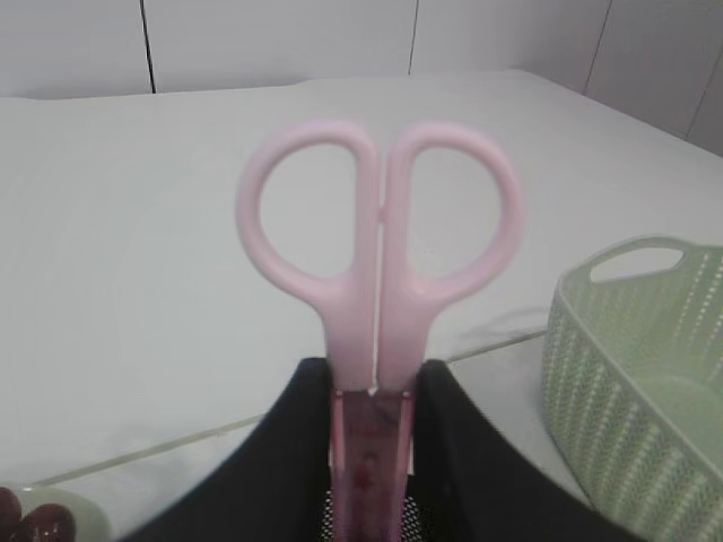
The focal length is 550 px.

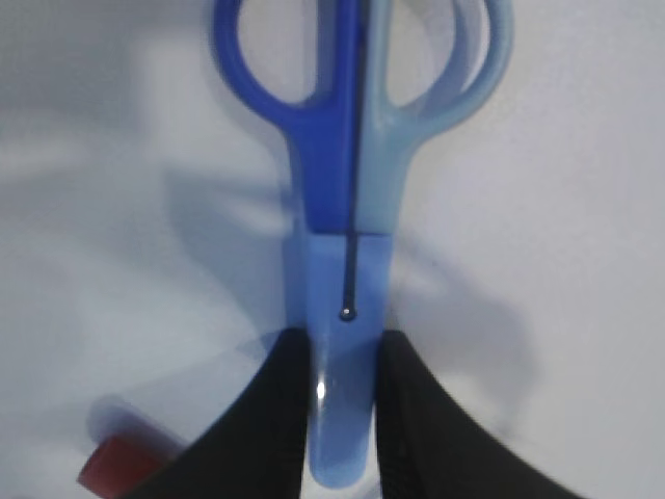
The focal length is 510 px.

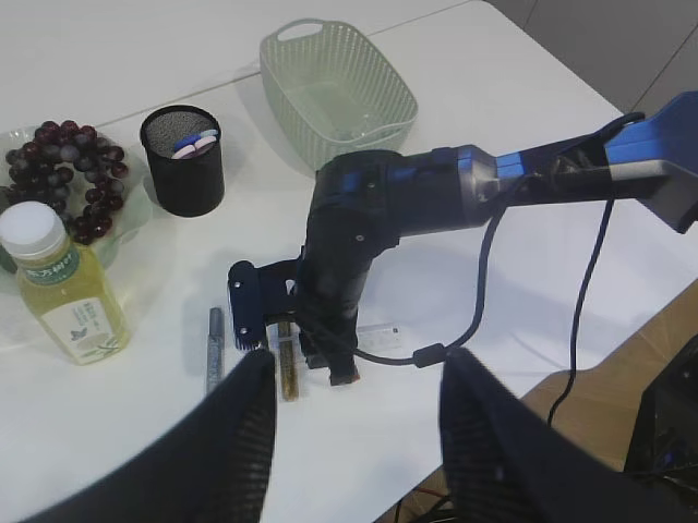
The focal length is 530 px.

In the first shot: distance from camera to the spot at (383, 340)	4 inches
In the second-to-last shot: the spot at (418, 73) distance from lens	4 inches
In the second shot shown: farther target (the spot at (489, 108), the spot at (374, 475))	the spot at (374, 475)
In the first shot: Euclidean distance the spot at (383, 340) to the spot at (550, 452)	9 inches
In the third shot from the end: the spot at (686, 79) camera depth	45 inches
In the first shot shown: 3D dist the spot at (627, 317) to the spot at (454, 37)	27 inches
